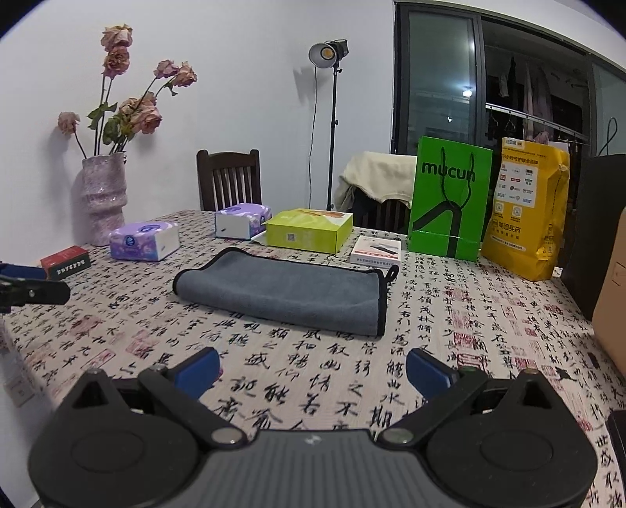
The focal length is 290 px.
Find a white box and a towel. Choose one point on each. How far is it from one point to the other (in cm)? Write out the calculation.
White box: pixel (379, 253), depth ≈ 54.8 cm
Towel: pixel (385, 177), depth ≈ 138.0 cm
Gap across the image ≈ 52.9 cm
Depth gap = 138.0 - 54.8 = 83.2 cm
Straight-line distance = √(gap across the image² + depth gap²) = √(52.9² + 83.2²) = 98.6 cm
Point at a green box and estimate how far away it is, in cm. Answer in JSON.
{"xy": [453, 173], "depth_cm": 55.1}
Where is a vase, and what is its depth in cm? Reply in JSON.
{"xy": [103, 193], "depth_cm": 55.3}
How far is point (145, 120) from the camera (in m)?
0.487
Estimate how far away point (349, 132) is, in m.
1.768
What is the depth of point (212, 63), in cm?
90.1
